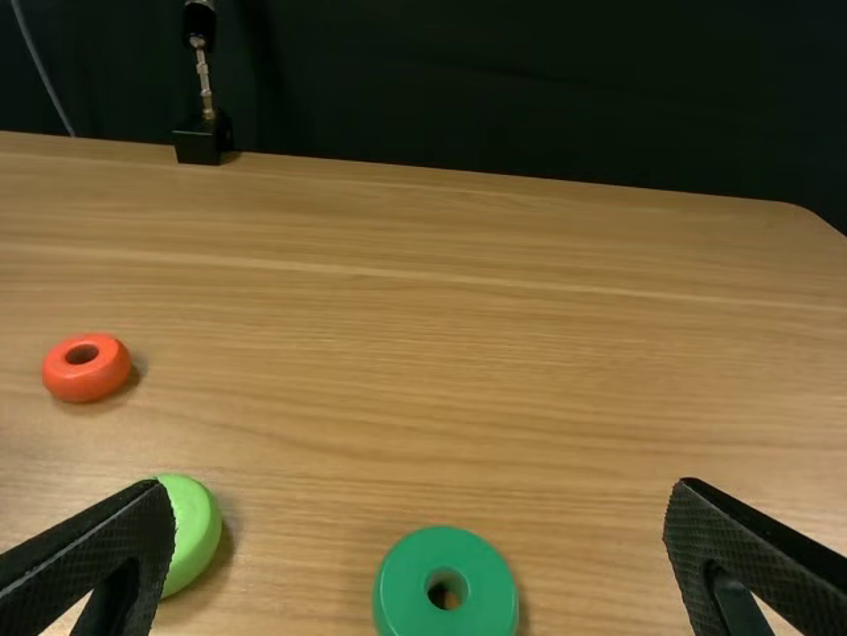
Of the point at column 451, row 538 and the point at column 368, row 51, the point at column 368, row 51 is higher.
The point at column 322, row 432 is 0.0 cm above the table.
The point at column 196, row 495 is 2.2 cm above the table.
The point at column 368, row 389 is 0.0 cm above the table.
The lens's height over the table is 22.6 cm.
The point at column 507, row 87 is 7.7 cm above the table.
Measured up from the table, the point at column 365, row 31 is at 12.1 cm.
